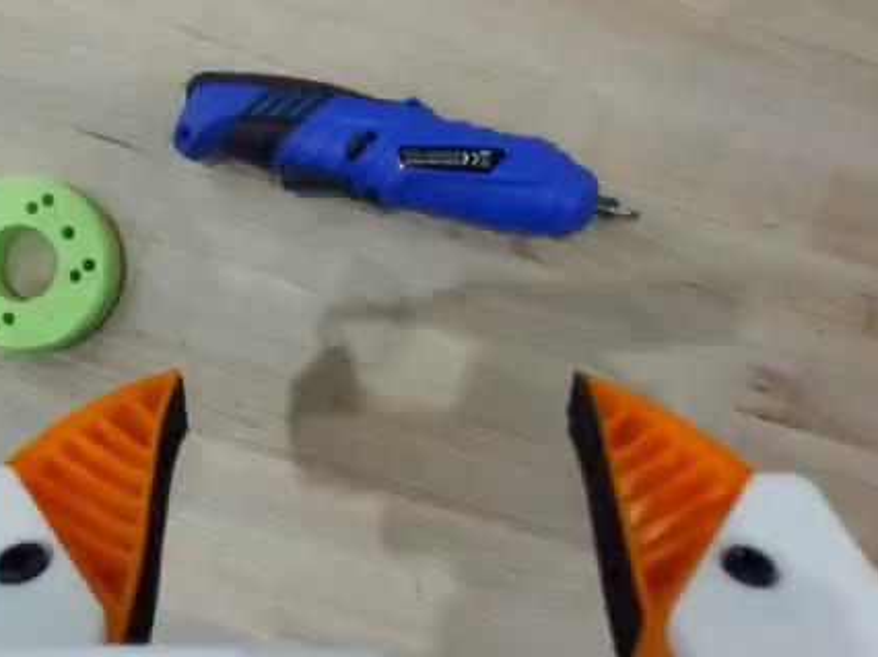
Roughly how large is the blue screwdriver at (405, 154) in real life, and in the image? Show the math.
Actual size: about 20.2 cm
Endpoints: (182, 110), (601, 194)
Size in pixels = sqrt((601 - 182)^2 + (194 - 110)^2) = 427 px
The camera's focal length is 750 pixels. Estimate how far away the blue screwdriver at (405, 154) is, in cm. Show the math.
Distance = focal length * actual size / size in pixels = 750 * 20.2 / 427 = 35.5 cm
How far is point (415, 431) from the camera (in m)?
0.397
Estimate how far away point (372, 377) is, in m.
0.396
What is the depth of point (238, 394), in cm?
39.7
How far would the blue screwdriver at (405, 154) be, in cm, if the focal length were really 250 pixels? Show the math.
Distance = focal length * actual size / size in pixels = 250 * 20.2 / 427 = 11.8 cm
